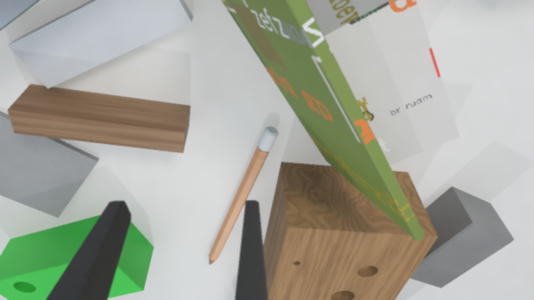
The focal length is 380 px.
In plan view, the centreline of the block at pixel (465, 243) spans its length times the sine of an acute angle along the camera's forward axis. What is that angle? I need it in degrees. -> 62
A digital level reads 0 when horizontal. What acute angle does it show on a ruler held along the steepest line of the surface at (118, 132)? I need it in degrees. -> 0
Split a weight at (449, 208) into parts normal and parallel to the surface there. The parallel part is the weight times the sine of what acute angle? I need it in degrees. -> 90
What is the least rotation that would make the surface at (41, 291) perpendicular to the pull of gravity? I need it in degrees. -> 0
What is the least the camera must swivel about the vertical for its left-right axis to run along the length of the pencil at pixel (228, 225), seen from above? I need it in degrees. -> 70
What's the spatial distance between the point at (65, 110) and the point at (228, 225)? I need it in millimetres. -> 122
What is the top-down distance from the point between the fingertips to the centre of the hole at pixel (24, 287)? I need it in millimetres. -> 200
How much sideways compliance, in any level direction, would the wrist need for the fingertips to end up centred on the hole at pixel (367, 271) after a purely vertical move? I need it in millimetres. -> 142
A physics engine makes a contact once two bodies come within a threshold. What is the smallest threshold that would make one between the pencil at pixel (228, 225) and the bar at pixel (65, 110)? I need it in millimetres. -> 39
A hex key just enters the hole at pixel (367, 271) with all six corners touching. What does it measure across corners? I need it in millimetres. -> 12
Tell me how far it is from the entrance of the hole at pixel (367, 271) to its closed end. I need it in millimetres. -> 6
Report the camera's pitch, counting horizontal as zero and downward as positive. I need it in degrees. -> 50
